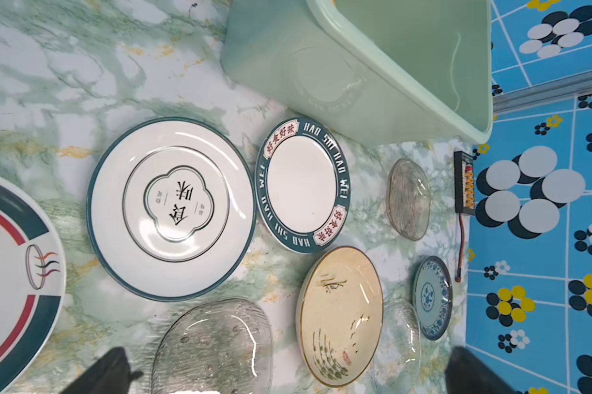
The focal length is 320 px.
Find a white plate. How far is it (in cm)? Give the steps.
Position in the image: (170, 211)
Edges: (87, 219), (253, 199)
Apparent size = √((253 − 87)² + (219 − 199)²) = 167 px
Real size ≈ 17.7 cm
Depth = focal length × real size / apparent size = 320 × 17.7 / 167 = 33.9 cm
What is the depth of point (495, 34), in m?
0.726
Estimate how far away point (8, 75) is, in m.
0.278
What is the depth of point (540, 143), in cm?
81.7
